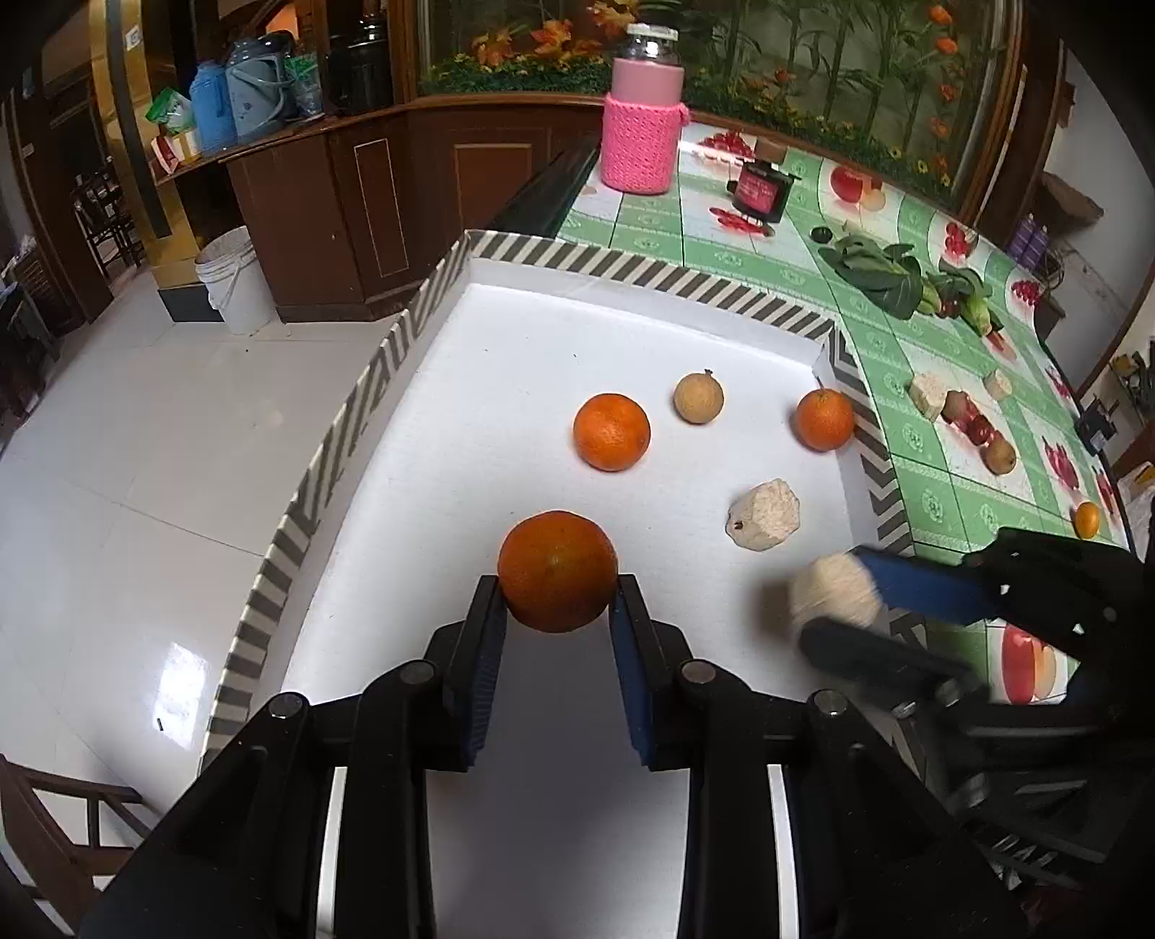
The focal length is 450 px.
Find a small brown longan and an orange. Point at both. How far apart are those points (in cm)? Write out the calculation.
Small brown longan: at (699, 398), depth ≈ 19.1 cm
Orange: at (558, 571), depth ≈ 10.7 cm
Offset across the image ≈ 8.6 cm
Depth offset = 19.1 - 10.7 = 8.4 cm
Straight-line distance = sqrt(offset across the image^2 + depth offset^2) = sqrt(8.6^2 + 8.4^2) = 12.0 cm
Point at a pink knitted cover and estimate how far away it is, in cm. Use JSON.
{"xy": [641, 138], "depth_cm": 33.1}
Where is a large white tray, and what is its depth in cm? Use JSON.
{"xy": [549, 347], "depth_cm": 22.2}
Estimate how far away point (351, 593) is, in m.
0.14
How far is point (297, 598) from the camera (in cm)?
12.7
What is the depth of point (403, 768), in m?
0.05
